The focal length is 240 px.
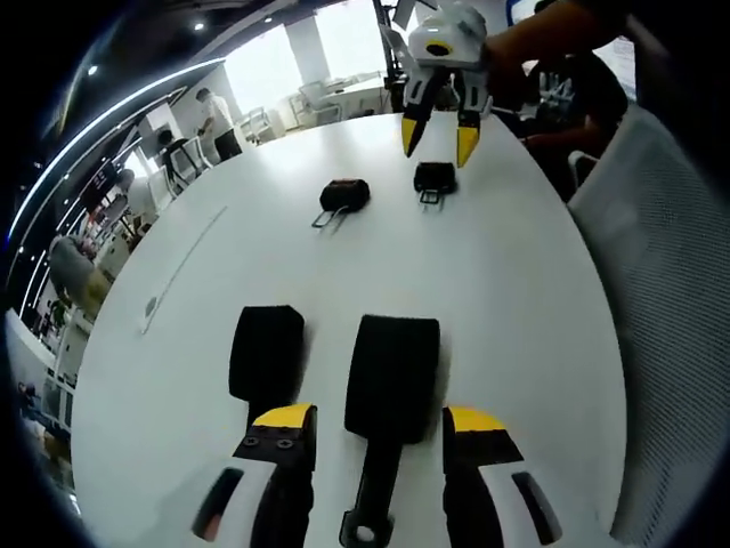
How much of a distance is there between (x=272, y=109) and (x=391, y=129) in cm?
398.2

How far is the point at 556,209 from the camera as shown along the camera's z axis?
22.4 centimetres

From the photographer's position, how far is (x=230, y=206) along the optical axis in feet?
1.283

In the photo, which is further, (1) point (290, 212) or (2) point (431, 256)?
(1) point (290, 212)

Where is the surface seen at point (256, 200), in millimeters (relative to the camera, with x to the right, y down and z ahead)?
(-209, -159, 370)

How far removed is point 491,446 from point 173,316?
0.362 m

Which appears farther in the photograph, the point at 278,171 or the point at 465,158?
the point at 278,171

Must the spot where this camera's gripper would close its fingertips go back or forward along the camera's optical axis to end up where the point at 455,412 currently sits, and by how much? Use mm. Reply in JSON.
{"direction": "back", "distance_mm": 24}

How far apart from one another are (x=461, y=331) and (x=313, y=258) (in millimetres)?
162

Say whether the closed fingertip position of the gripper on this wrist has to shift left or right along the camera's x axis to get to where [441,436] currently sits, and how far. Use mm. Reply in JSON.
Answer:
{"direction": "right", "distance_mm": 39}

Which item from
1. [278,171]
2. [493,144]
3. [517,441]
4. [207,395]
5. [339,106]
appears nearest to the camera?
[517,441]

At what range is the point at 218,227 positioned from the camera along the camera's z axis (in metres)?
0.348

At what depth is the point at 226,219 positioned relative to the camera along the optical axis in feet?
1.174

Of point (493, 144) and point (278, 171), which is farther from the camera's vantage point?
point (278, 171)

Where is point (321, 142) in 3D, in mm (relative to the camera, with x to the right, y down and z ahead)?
(-129, -359, 496)

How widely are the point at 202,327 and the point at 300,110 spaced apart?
13.889ft

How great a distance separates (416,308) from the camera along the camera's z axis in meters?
0.188

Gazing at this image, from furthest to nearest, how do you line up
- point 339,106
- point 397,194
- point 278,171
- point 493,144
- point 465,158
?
point 339,106 > point 278,171 > point 493,144 > point 397,194 > point 465,158

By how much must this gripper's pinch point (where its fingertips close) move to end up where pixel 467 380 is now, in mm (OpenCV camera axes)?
(59, 2, 31)

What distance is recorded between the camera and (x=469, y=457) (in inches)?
2.47

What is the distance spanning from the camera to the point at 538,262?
0.188 metres

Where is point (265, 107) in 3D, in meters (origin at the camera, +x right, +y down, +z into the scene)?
(-1.790, -2.992, 2.817)

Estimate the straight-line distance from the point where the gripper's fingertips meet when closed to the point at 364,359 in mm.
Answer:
33

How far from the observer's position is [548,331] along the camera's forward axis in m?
0.151

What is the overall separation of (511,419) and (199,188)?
35.12 inches

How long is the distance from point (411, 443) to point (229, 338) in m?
0.190

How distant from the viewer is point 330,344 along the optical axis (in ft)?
0.602
